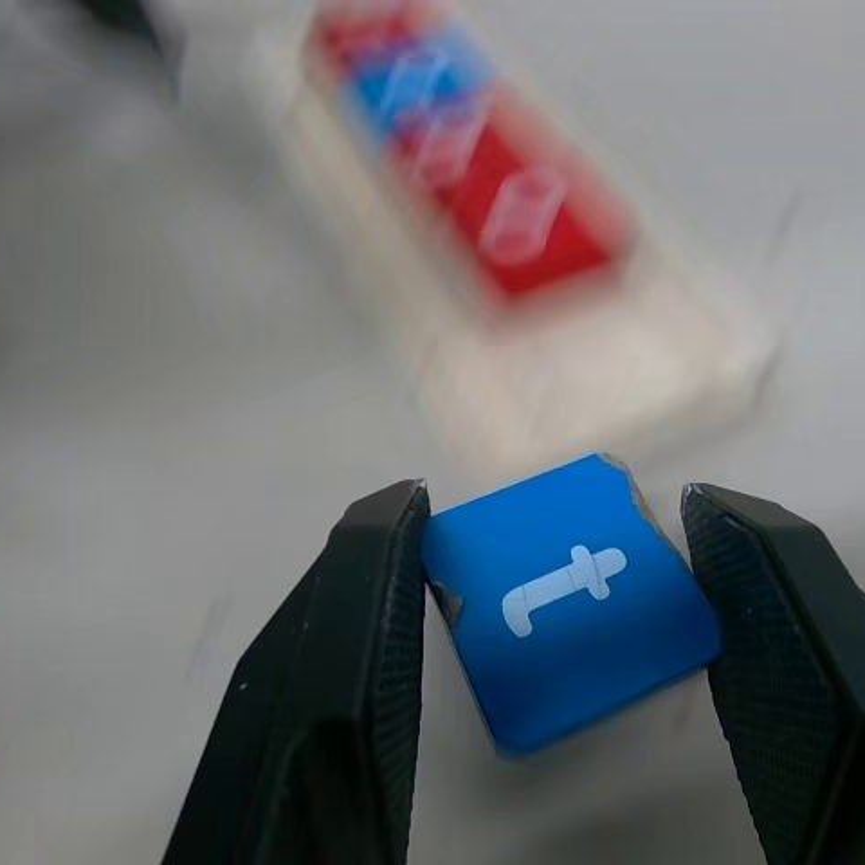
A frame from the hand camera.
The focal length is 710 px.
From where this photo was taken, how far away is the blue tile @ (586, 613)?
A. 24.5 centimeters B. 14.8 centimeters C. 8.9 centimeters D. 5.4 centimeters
C

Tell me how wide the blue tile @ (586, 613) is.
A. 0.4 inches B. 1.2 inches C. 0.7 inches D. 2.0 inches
B

